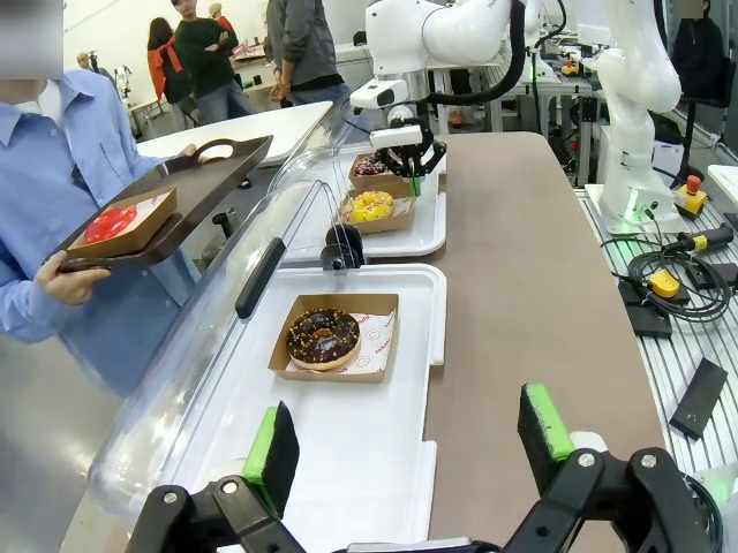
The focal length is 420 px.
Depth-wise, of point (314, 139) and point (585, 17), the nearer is point (314, 139).
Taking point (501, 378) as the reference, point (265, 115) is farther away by 45.3 inches.
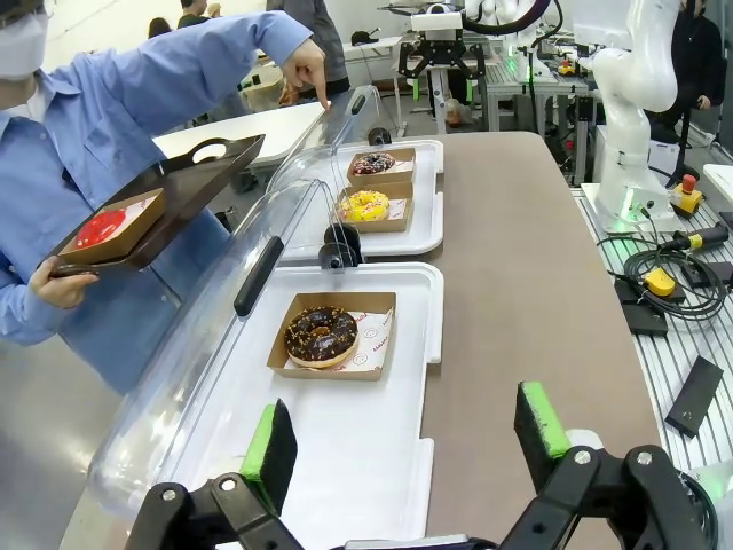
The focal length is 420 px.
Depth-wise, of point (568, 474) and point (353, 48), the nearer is point (568, 474).
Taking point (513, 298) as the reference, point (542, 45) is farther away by 73.7 inches.
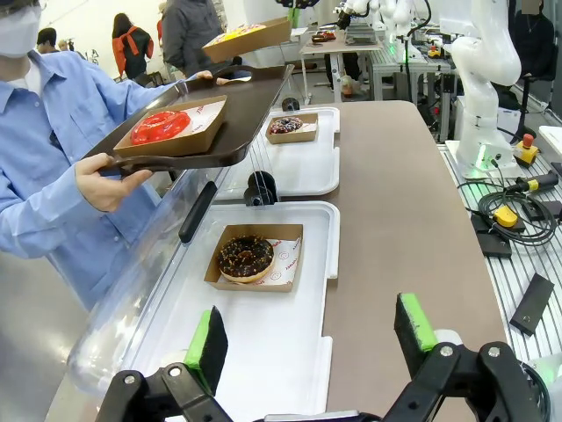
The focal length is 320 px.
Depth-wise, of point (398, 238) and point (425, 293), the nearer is point (425, 293).
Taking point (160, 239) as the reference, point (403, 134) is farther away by 17.5 inches.
